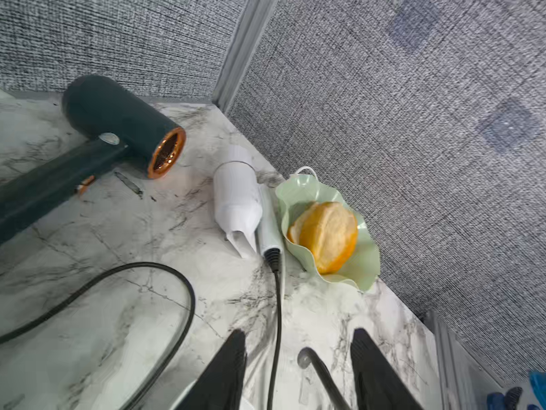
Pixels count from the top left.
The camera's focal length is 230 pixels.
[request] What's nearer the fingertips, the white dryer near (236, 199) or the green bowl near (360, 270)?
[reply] the white dryer
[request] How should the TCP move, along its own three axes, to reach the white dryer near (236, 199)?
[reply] left 2.9 inches, down 1.3 inches, forward 8.0 inches
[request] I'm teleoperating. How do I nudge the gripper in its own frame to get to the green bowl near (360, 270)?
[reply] right 4.2 inches, down 6.5 inches, forward 9.1 inches
